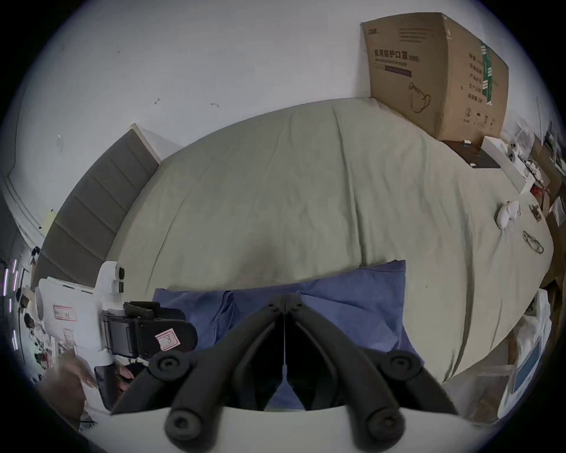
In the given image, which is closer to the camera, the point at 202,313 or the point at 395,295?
the point at 395,295

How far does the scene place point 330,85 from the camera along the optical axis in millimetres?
706

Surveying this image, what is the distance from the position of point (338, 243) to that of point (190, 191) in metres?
0.496

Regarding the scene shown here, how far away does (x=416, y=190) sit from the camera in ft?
0.929

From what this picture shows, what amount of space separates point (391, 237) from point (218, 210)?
1.261ft

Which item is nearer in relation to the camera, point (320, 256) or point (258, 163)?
point (320, 256)

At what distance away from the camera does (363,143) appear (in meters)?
0.416

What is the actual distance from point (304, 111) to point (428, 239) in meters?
0.763

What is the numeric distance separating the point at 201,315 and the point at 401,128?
786 mm

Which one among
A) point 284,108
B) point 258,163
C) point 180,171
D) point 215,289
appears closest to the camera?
point 215,289

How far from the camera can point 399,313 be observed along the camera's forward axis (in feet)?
0.548

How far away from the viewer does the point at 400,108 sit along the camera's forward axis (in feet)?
1.675

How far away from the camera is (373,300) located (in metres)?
0.189

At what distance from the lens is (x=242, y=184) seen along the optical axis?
1.434 feet

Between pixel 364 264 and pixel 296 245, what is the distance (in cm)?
12.0

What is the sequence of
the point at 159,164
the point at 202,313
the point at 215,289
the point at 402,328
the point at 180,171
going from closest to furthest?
the point at 402,328 → the point at 202,313 → the point at 215,289 → the point at 180,171 → the point at 159,164

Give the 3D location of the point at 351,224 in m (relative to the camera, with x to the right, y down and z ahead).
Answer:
(0.122, -0.004, 0.282)

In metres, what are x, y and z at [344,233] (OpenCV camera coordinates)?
(0.105, 0.012, 0.276)

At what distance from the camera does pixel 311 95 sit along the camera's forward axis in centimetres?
76.1

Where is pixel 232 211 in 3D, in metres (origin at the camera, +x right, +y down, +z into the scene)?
(-0.119, -0.037, 0.385)

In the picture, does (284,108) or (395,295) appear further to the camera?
(284,108)

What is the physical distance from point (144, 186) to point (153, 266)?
741 millimetres

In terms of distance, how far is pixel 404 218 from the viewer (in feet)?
0.847
